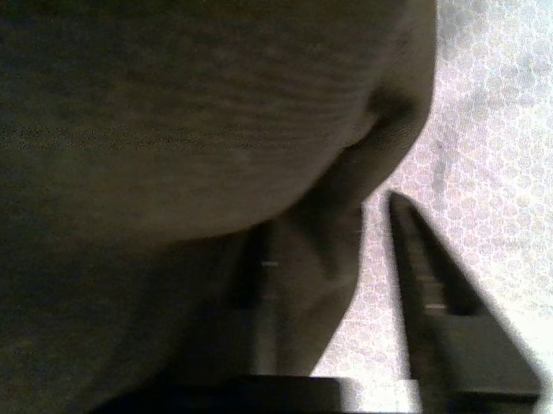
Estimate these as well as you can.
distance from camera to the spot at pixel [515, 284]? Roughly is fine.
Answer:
7 inches
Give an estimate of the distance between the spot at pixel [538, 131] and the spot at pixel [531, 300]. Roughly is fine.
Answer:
3 inches
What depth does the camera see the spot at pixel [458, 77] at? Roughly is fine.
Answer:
6 inches
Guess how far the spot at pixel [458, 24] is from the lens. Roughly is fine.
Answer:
6 inches
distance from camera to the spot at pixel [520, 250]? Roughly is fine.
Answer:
7 inches
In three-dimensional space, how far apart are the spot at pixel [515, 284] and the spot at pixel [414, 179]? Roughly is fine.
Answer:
3 inches
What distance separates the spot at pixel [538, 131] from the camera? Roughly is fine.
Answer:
6 inches
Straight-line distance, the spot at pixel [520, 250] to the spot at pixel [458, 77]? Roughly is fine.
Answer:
3 inches
